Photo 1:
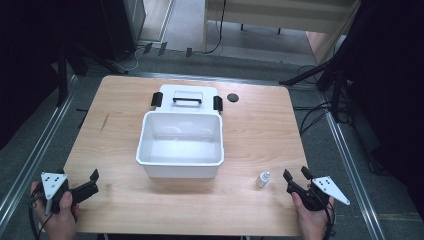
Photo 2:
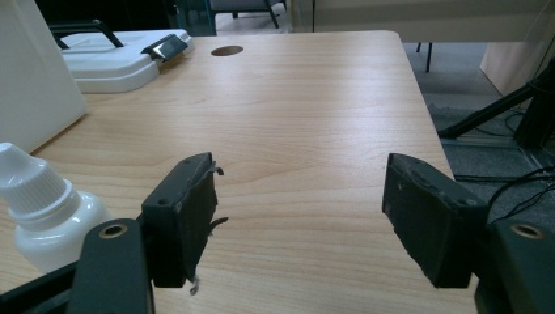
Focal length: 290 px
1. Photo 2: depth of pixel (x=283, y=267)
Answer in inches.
5.4 in
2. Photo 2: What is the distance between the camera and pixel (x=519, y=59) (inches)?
50.4 in
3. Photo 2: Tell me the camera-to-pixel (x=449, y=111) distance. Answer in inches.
50.6 in
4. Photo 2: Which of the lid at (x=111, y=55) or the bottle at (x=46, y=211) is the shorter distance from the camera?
the bottle
